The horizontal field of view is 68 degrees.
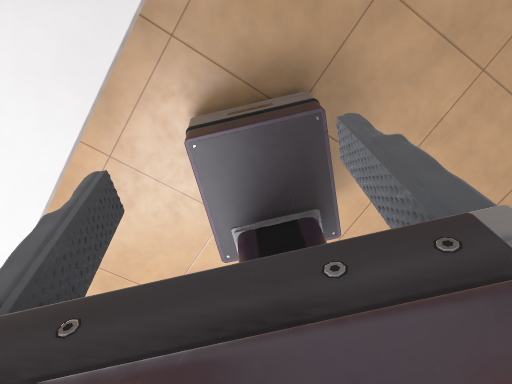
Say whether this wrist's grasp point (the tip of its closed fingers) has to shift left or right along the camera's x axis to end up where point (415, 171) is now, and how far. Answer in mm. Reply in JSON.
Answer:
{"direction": "right", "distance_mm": 63}

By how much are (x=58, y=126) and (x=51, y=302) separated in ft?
1.411

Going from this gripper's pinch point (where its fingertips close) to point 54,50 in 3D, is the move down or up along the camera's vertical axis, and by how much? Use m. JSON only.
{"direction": "up", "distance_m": 0.153}

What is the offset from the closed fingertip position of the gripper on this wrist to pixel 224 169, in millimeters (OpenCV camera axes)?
(-75, -51, 883)

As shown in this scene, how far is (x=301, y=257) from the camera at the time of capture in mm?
74

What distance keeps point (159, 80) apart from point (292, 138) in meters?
0.468

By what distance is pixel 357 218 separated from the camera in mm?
1468

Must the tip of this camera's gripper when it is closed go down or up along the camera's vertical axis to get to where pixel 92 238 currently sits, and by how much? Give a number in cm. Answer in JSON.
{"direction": "down", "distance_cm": 3.1}

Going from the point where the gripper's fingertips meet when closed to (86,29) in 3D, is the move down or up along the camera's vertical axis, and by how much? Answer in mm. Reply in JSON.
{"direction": "up", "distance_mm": 174}

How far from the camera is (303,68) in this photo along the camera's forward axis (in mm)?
1196

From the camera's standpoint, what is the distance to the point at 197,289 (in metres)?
0.072

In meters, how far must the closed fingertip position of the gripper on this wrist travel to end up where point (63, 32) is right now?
0.367

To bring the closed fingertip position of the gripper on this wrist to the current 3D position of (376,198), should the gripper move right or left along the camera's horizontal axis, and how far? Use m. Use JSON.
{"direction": "right", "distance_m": 0.059}

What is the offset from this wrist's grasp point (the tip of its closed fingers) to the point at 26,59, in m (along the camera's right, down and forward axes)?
(-0.255, -0.143, 0.260)

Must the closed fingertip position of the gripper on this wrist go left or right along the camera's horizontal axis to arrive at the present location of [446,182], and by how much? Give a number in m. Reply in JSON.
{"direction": "right", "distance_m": 0.068}

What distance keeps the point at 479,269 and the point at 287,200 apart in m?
1.069

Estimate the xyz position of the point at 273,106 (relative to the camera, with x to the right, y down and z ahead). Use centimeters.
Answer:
(5.1, -25.2, 111.4)

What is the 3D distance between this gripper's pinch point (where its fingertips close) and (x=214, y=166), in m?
0.884

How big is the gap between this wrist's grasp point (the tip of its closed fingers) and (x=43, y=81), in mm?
384

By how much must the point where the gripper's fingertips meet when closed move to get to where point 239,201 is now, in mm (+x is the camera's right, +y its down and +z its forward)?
(-34, 41, 933)
